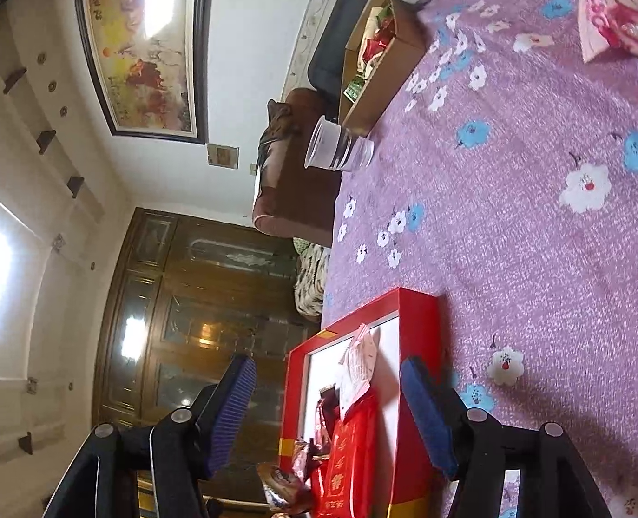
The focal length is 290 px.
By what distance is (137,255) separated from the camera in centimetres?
301.3

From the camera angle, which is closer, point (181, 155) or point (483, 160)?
point (483, 160)

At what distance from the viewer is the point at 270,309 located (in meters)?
3.205

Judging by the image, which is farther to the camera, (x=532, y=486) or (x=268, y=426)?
(x=268, y=426)

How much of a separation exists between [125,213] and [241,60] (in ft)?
8.742

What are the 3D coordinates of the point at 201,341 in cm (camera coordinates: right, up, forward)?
(-129.9, -88.3, 288.1)

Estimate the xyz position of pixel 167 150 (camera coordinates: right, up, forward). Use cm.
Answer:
(-144.3, 106.2, 232.3)

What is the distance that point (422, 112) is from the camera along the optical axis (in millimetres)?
223

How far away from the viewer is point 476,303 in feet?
0.429

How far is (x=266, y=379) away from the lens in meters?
2.909

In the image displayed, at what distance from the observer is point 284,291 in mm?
3325

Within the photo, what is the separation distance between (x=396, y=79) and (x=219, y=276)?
3194 millimetres

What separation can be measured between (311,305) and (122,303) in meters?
2.259

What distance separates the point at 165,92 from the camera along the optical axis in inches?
65.63

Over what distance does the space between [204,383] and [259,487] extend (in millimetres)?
1375

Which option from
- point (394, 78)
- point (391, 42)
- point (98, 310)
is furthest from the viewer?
point (98, 310)

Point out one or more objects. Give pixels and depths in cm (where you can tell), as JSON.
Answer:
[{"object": "clear cup", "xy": [337, 151]}, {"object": "loose pink packet", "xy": [615, 25]}, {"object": "tray", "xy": [416, 318], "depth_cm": 15.5}, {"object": "purple flowered tablecloth", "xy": [550, 253], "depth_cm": 9.1}, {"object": "pink-white packet", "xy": [360, 369], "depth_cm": 19.6}]

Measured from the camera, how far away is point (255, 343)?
3.026 metres
